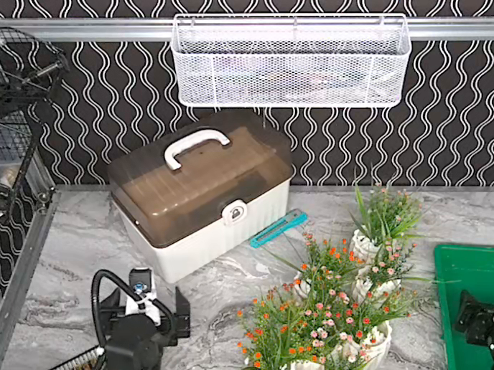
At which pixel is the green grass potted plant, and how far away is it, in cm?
(388, 213), 102.0 cm
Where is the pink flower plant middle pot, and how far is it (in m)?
(392, 262), 0.924 m
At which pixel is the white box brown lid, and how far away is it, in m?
(182, 198), 0.922 m
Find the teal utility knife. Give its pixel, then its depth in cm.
(294, 219), 115.4 cm
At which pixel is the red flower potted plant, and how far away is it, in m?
(329, 263), 0.915 m
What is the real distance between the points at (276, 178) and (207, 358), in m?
0.383
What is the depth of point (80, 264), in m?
1.102
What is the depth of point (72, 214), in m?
1.179
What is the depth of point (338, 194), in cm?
122.2
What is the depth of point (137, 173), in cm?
96.1
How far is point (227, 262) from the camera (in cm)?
109.3
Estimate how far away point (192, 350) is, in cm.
97.6
